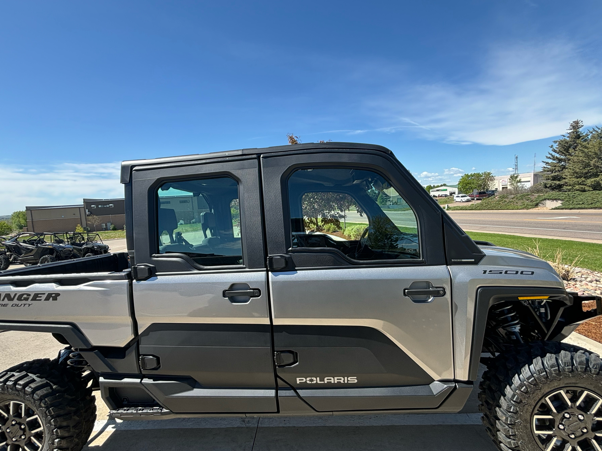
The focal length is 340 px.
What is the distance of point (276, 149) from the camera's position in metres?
2.29

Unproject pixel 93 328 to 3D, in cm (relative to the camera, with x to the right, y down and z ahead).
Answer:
(-139, 69, 225)

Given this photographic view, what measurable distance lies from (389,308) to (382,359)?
0.35 meters

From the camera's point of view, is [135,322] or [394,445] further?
[394,445]

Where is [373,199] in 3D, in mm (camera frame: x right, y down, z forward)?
(500, -183, 2399)

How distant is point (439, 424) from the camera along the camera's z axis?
2.90 meters

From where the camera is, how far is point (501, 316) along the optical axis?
2.53 meters

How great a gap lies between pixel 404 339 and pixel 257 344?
93cm

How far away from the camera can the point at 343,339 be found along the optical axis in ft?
7.15

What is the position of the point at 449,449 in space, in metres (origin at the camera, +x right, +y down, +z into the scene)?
(1.11, 1.67, 2.58)

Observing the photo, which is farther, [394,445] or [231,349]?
[394,445]

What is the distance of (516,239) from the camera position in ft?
42.7

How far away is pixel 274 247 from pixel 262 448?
5.37 feet

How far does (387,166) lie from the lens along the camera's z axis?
2.25 meters

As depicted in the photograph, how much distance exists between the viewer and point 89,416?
2423mm

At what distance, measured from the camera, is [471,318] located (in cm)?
217

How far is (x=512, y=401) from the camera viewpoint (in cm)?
214

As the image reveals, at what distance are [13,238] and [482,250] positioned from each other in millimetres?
15542

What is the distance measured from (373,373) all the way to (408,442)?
0.94 m

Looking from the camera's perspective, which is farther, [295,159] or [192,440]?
[192,440]

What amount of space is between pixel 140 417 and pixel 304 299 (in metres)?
1.36
